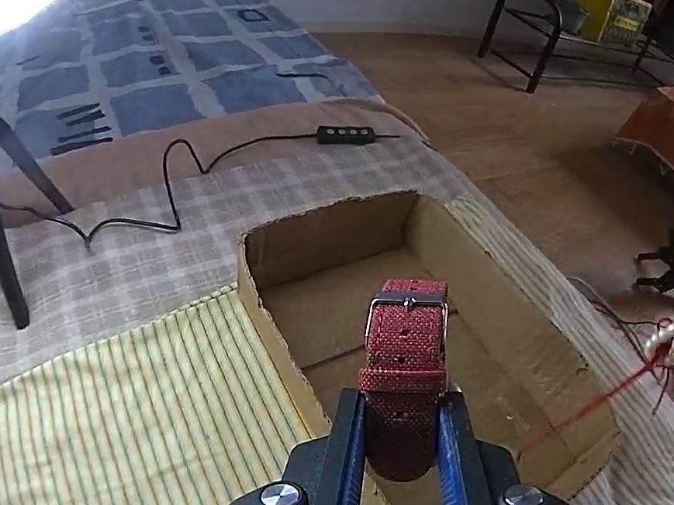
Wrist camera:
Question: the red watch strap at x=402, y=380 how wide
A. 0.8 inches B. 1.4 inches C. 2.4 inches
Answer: A.

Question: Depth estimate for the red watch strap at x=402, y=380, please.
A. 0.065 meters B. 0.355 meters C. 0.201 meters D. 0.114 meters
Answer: D.

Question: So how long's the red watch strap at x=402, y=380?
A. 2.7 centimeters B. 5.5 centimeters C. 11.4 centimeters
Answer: B.

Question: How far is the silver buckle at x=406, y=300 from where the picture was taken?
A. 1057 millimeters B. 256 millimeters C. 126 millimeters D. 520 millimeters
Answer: C.

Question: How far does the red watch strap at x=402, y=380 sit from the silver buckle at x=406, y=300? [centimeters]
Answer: 2.3 centimeters

